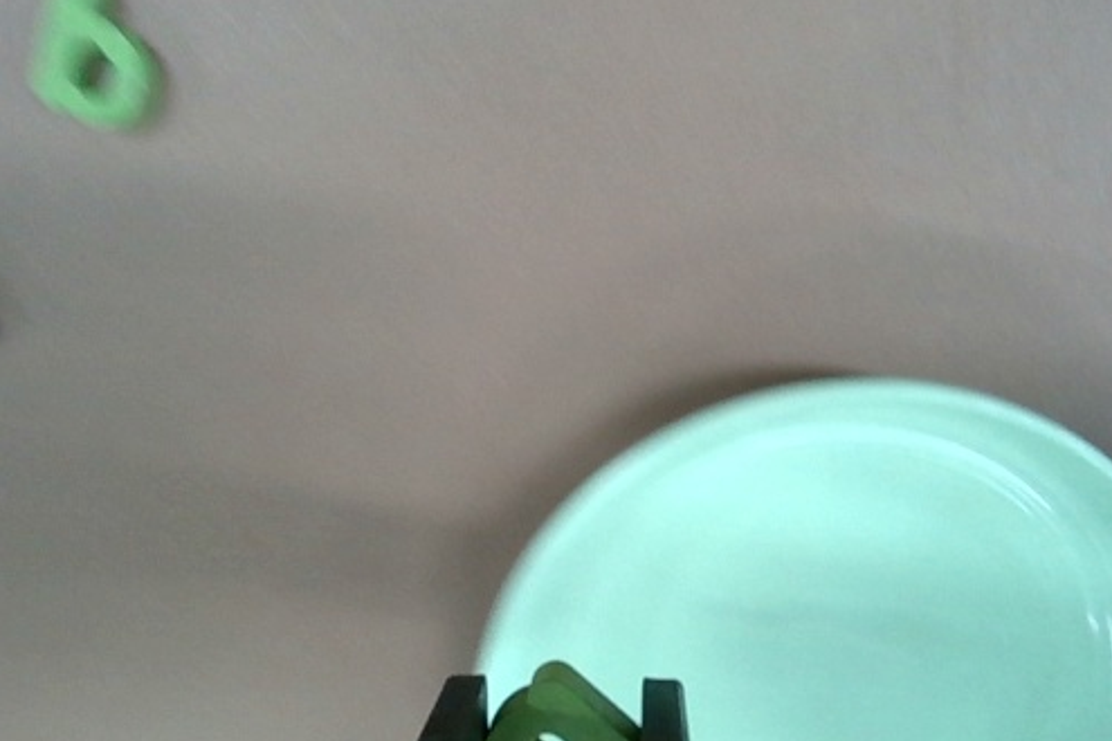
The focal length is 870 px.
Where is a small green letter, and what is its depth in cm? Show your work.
Pixel: (93, 72)
Endpoints: (39, 35), (153, 60)
Size in pixels = √((153 − 39)² + (60 − 35)²) = 117 px
Real size ≈ 2.6 cm
Depth = focal length × real size ÷ size in pixels = 870 × 2.6 ÷ 117 = 19.3 cm
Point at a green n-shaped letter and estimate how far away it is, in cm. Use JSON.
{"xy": [560, 703], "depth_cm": 15.1}
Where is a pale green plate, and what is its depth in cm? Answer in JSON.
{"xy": [915, 602], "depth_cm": 24.4}
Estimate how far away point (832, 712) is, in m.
0.255
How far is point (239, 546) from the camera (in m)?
0.249
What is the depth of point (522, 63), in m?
0.212
